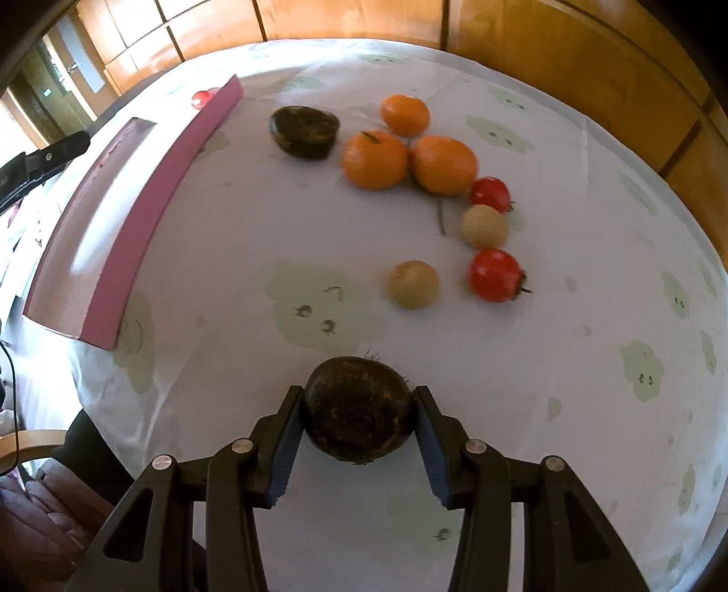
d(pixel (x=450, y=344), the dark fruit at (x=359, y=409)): 0.058m
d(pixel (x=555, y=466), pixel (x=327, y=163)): 0.202m
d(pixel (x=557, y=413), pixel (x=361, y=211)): 0.158m
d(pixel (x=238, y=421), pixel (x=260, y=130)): 0.222m
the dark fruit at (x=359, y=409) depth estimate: 0.098m
